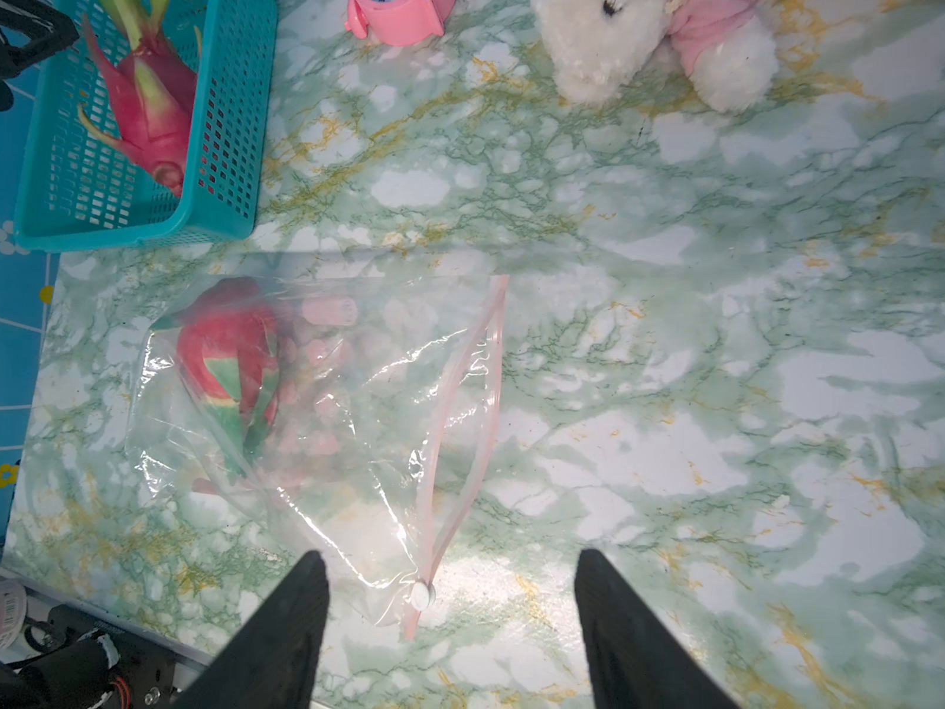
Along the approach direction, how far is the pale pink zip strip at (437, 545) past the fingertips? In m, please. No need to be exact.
0.15 metres in the pointing direction.
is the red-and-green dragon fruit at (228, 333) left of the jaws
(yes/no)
Yes
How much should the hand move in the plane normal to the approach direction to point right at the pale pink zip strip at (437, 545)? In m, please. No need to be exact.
The alignment correction needed for the pale pink zip strip at (437, 545) in the gripper's frame is 0.01 metres left and 0.18 metres down.
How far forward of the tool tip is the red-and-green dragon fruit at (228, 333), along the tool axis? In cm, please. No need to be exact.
The red-and-green dragon fruit at (228, 333) is 26 centimetres ahead.
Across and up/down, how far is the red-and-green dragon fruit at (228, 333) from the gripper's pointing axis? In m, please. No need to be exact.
Aligning the claw with the red-and-green dragon fruit at (228, 333) in the gripper frame takes 0.20 metres left and 0.06 metres down.
